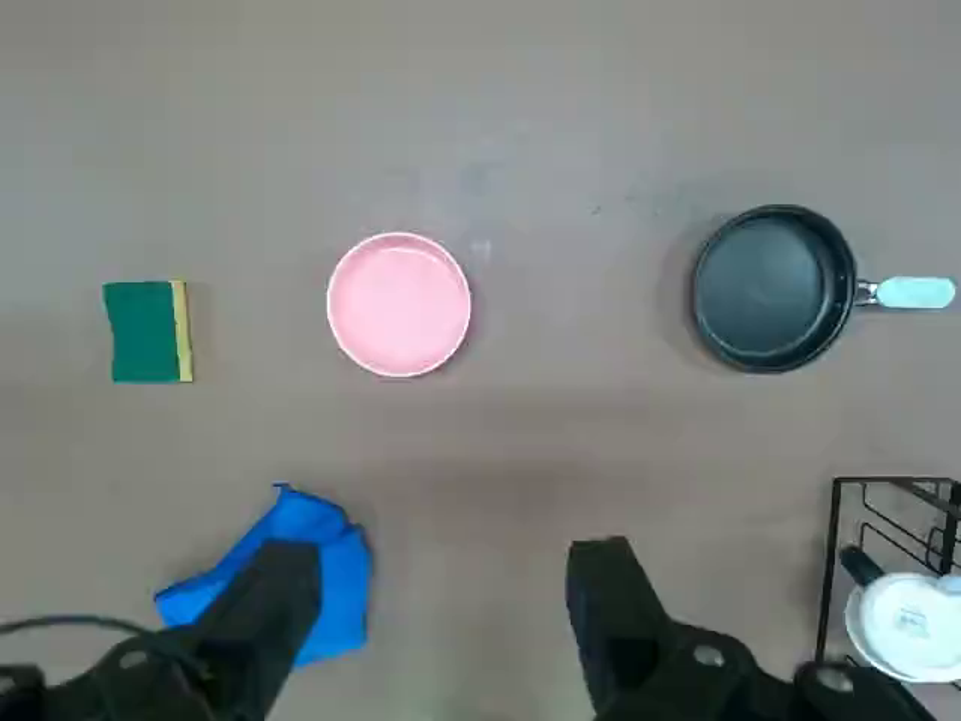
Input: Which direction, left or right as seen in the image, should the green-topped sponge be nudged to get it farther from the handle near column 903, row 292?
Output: left
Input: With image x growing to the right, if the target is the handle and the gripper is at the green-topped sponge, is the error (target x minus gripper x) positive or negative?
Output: positive
